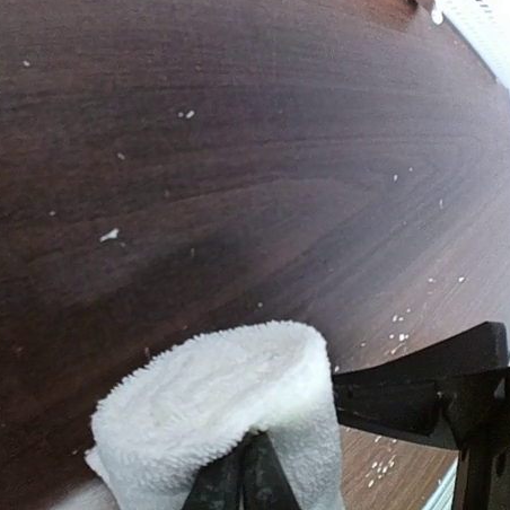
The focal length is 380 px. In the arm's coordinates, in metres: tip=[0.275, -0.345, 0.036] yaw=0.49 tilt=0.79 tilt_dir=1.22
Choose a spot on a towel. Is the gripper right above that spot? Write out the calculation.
Towel: pixel (177, 414)
Where the gripper would land: (185, 415)
Error right in the picture: about -0.017 m
Error up in the picture: about 0.013 m
Picture right, in the arm's axes = (cos(yaw), sin(yaw)) = (cos(0.49), sin(0.49)) = (0.882, 0.471)
Picture up, in the arm's axes = (-sin(yaw), cos(yaw)) = (-0.471, 0.882)
Move = error right * picture right + error up * picture up = -0.017 * (0.882, 0.471) + 0.013 * (-0.471, 0.882) = (-0.021, 0.003) m
New position = tip + move = (0.275, -0.345) + (-0.021, 0.003) = (0.254, -0.342) m
Distance to move = sqrt((-0.021)^2 + 0.003^2) = 0.021 m
Lined up (within 0.02 m)? 0.021 >= 0.02, so no
